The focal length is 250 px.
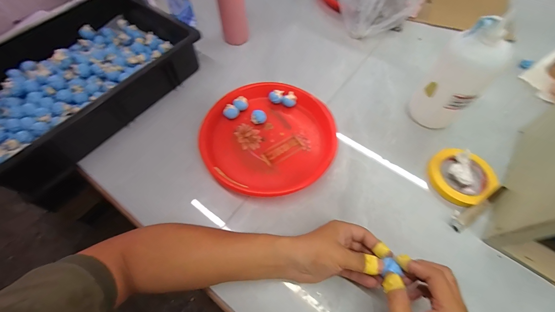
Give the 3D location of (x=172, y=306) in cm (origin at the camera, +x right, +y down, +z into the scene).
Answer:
(-41.3, 59.2, 98.3)

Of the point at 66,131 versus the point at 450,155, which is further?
the point at 450,155

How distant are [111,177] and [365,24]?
66.8cm

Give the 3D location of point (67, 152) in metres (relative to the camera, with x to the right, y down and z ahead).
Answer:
(-0.362, -0.006, 0.431)

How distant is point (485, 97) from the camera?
21.72 inches

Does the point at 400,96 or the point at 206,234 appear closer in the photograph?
the point at 206,234

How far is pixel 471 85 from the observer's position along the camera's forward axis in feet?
1.337

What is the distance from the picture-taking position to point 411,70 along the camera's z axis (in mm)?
601

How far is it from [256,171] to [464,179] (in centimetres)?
36.6

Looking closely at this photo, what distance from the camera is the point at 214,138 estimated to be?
48.4cm

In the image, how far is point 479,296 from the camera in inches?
14.70

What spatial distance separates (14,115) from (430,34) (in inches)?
36.77

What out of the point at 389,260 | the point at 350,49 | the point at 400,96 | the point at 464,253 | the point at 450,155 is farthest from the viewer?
the point at 350,49

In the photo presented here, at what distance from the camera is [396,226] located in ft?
1.379

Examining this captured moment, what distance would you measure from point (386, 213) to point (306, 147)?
0.607 feet

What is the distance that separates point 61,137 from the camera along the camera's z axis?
399 millimetres

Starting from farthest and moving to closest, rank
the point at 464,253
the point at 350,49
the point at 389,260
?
1. the point at 350,49
2. the point at 464,253
3. the point at 389,260

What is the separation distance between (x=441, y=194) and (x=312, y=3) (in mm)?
632

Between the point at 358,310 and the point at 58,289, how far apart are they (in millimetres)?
370

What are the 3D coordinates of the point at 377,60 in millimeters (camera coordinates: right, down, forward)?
(246, -237, 618)

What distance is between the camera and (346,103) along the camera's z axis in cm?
54.9

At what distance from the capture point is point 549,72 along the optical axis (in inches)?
22.45

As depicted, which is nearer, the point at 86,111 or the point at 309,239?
the point at 309,239
